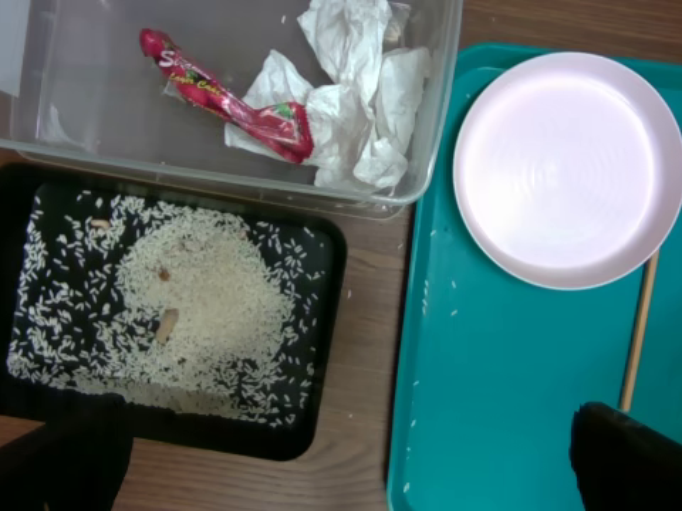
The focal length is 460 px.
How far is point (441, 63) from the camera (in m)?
0.289
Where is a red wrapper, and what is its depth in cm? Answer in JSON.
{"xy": [274, 122], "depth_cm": 34.2}
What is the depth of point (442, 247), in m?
0.382
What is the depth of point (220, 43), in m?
0.373
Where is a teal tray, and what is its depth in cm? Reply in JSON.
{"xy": [509, 361], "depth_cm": 38.5}
